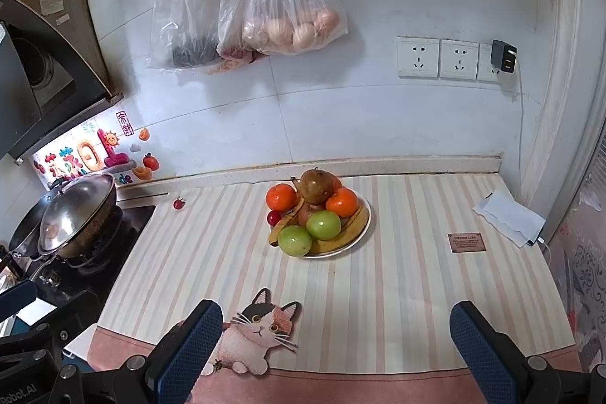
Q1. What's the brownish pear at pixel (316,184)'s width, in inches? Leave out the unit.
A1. 2.6

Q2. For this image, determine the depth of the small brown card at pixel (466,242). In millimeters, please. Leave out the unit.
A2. 531

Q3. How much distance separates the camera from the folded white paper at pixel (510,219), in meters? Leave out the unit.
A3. 0.537

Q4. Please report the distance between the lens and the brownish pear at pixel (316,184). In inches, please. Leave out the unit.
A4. 20.0

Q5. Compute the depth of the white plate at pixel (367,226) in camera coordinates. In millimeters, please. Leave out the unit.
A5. 544

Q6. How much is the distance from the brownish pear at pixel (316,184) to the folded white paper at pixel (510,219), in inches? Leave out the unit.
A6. 16.7

